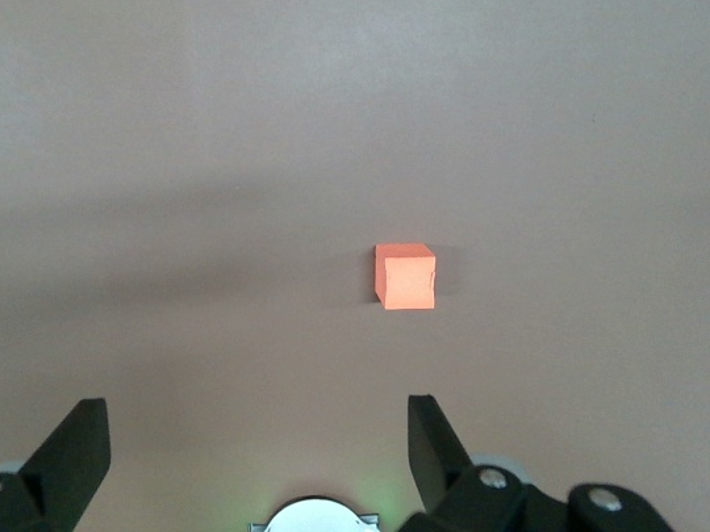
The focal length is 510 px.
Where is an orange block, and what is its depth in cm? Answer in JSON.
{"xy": [404, 272], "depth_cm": 58.3}
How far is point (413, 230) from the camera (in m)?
0.629
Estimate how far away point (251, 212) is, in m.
0.623
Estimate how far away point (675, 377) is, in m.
0.674
